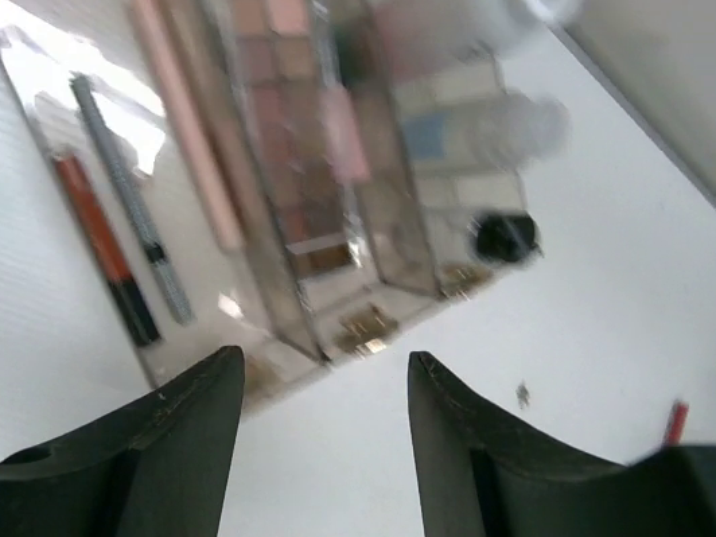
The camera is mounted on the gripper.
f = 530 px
For a person standing opposite the camera and facing it, which side of the brown-tan eyeshadow palette near column 272, row 31 is the long pink pencil near column 150, row 22 on from their point of view, right or left?

right

From the camera's view, would pushing the brown-tan eyeshadow palette near column 272, row 31 on its left side make it slide toward the long pink pencil near column 150, row 22?

no

